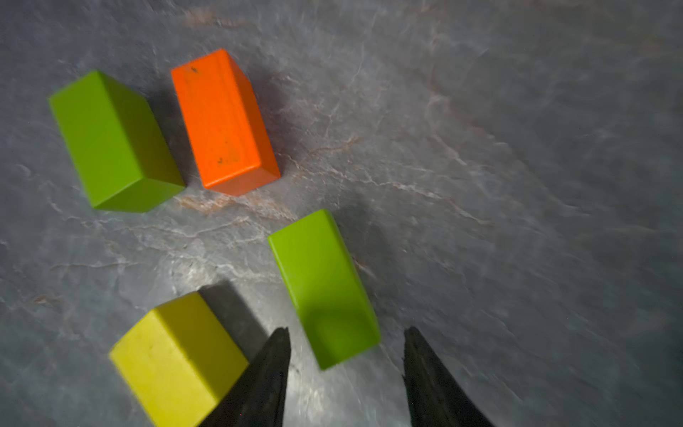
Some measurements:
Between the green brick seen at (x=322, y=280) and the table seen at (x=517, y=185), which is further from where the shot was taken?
The table.
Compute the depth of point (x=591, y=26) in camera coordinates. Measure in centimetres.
13.8 centimetres.
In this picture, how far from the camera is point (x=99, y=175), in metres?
0.115 metres.
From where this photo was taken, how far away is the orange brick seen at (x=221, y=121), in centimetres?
11.3 centimetres.
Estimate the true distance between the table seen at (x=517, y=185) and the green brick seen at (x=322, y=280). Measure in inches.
4.6 inches.
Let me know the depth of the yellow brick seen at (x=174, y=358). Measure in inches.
4.3 inches.
